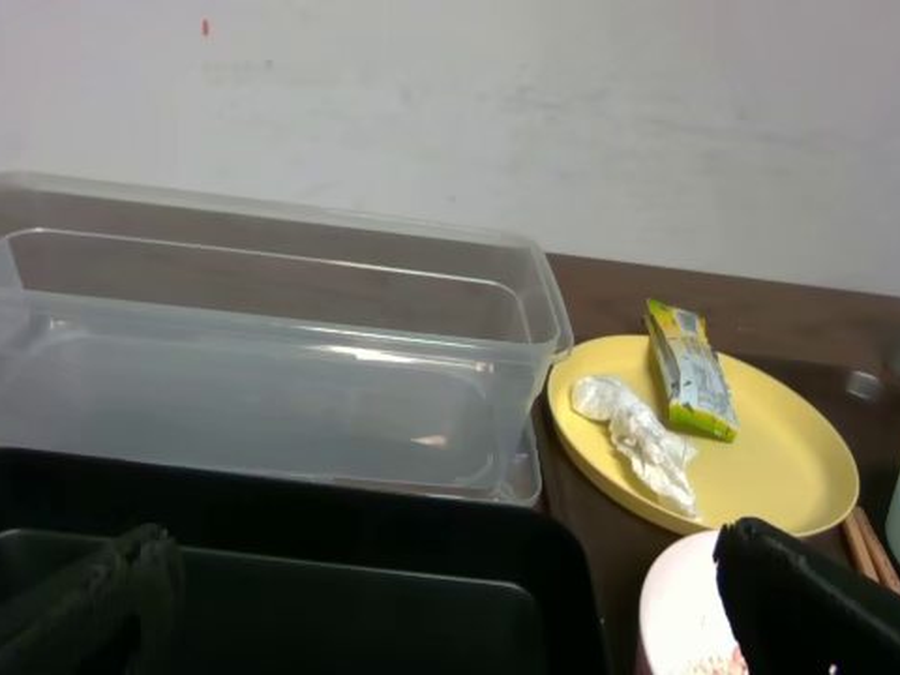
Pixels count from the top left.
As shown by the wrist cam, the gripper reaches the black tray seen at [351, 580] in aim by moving down.
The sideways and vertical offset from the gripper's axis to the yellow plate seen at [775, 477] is 20.1 centimeters to the right and 16.5 centimeters down.
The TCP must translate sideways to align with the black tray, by 4.2 centimeters to the left.
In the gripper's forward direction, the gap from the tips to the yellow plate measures 22.3 centimeters.
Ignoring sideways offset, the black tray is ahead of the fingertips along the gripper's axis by 12.7 centimeters.
